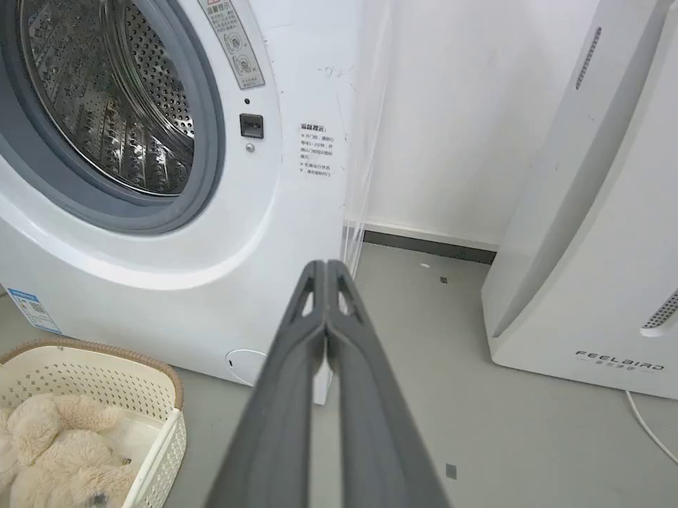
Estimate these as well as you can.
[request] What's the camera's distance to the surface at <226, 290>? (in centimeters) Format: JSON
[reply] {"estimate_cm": 44.8}
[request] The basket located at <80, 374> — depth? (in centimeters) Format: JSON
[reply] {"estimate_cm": 52.7}
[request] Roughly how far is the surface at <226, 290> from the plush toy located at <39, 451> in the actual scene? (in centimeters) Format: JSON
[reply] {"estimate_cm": 30.7}
